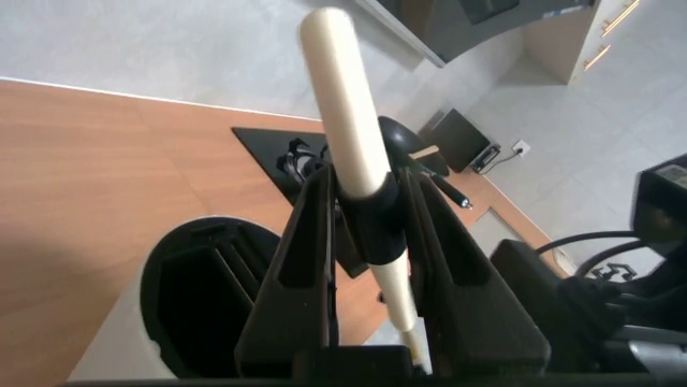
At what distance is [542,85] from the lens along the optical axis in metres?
1.746

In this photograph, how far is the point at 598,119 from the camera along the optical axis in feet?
5.358

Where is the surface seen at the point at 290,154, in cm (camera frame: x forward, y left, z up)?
(76.1, 11.4, 9.1)

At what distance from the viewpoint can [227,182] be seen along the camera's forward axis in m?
0.625

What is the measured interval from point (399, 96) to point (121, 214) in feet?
3.442

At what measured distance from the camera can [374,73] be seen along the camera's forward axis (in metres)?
1.069

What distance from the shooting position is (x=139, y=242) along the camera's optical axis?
1.457 ft

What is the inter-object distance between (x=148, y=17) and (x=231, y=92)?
0.232 metres

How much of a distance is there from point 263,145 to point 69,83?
343mm

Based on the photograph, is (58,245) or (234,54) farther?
(234,54)

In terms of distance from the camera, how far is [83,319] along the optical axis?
0.342 metres

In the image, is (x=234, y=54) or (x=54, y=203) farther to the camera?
(x=234, y=54)

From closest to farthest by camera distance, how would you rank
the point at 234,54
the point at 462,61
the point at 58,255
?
the point at 58,255 < the point at 234,54 < the point at 462,61

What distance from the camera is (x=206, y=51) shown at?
0.651 m

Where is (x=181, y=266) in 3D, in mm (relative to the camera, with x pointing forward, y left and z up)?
(226, 105, -45)

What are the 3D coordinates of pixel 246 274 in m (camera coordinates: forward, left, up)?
(0.250, 0.069, -0.056)

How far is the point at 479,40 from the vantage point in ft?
3.347

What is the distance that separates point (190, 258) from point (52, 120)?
42.0 cm

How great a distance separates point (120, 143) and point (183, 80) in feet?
0.653

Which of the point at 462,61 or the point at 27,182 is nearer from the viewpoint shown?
the point at 27,182

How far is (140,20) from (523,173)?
5.887 feet

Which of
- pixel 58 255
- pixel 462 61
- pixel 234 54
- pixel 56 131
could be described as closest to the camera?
pixel 58 255

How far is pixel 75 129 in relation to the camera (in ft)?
1.629
